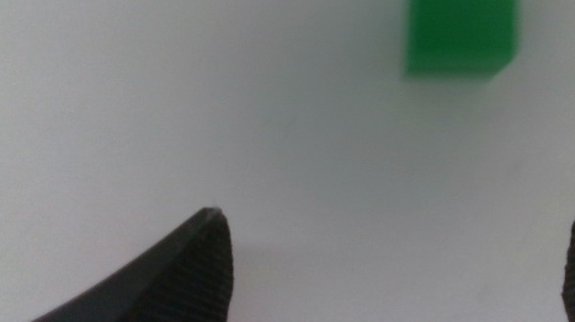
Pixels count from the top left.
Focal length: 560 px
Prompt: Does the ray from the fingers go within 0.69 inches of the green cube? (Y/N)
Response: N

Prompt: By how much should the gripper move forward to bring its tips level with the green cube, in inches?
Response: 5.4 inches

